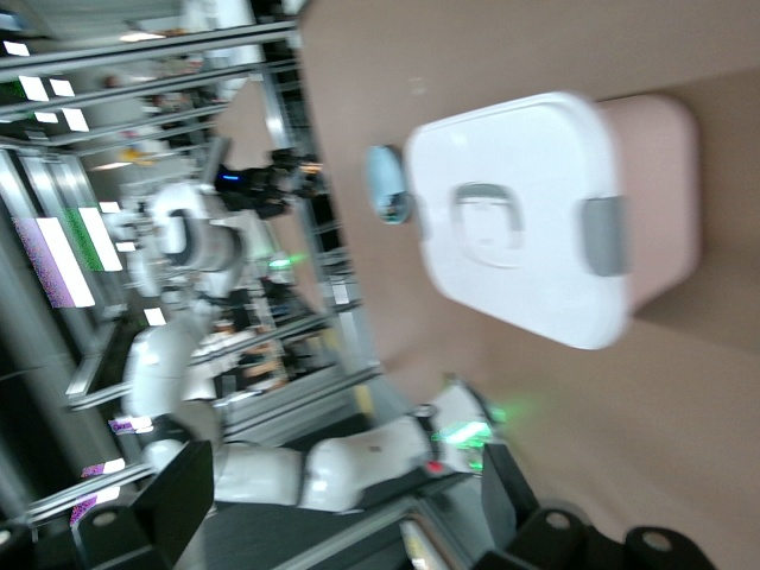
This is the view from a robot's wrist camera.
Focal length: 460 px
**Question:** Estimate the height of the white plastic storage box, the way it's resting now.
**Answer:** 0.166 metres

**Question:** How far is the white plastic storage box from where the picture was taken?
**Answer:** 0.396 metres

